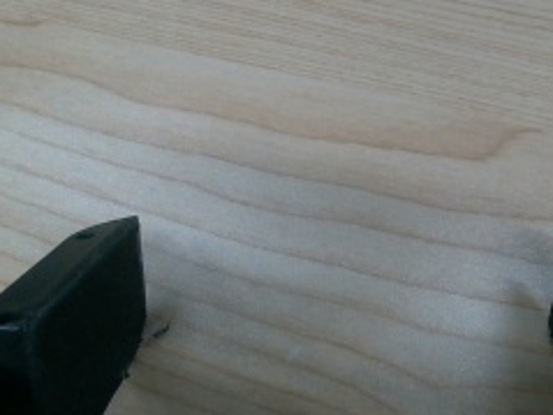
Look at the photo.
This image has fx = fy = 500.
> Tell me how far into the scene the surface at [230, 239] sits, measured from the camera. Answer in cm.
11.4 centimeters
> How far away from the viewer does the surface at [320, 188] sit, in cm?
11.9 centimeters
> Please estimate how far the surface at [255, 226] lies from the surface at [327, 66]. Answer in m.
0.050 meters
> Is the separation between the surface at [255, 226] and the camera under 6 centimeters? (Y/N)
N
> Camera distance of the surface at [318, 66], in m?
0.136 meters
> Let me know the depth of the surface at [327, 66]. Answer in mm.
135 millimeters
